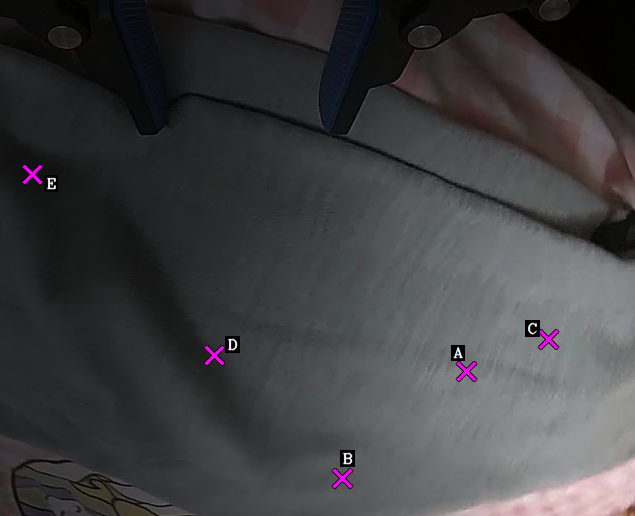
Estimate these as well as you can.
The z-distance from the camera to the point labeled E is 11.0 cm.
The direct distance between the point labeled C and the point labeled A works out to 4.4 cm.
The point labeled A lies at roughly 18.7 cm from the camera.
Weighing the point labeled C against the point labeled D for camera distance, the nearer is the point labeled D.
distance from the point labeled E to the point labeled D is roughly 8.6 cm
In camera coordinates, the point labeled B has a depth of 18.8 cm.
